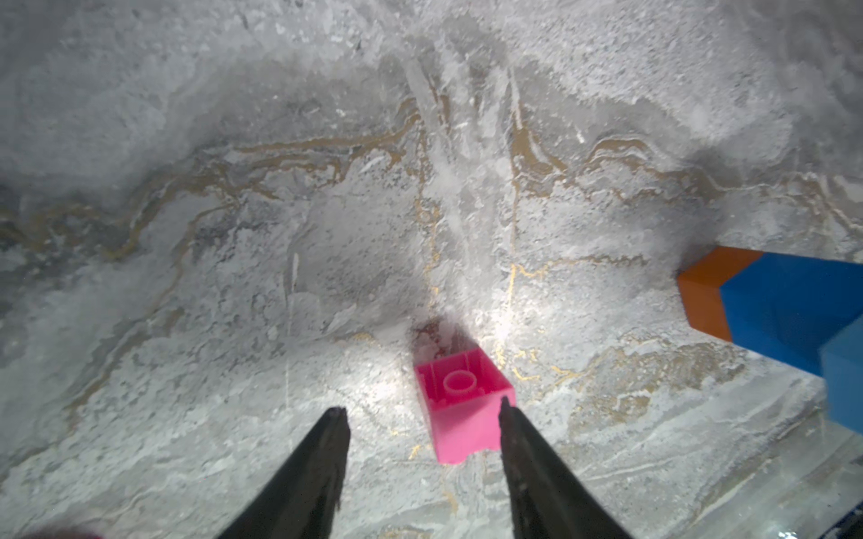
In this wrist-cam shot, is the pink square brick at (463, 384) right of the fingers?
Yes.
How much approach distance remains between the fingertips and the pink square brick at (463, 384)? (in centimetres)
About 1.9 centimetres.
